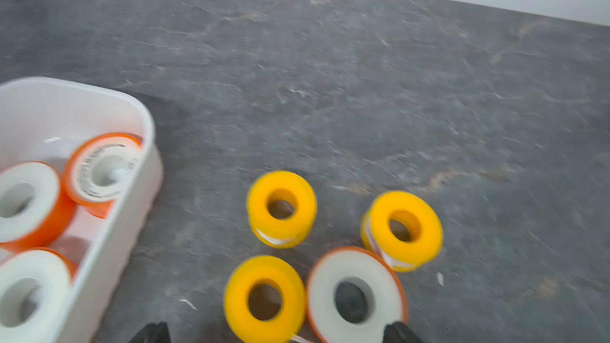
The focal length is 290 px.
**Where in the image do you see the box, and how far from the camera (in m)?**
x=136, y=181, 0.216 meters

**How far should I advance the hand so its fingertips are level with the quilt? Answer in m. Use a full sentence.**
This photo doesn't show any quilt.

